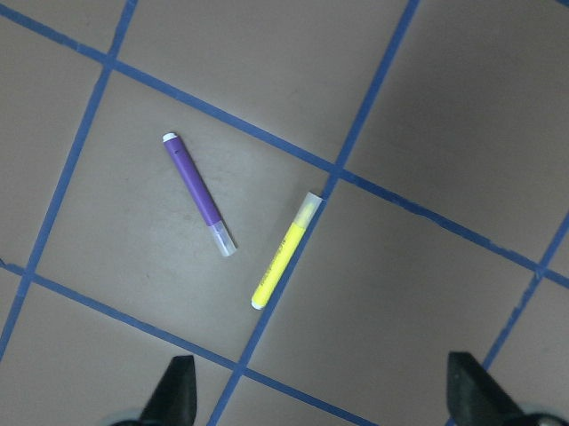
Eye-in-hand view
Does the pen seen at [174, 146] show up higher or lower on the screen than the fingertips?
higher
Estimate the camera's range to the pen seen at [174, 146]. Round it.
roughly 15 inches
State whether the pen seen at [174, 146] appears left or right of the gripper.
left
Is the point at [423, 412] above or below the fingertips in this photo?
below
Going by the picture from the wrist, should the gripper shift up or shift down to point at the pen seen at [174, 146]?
up
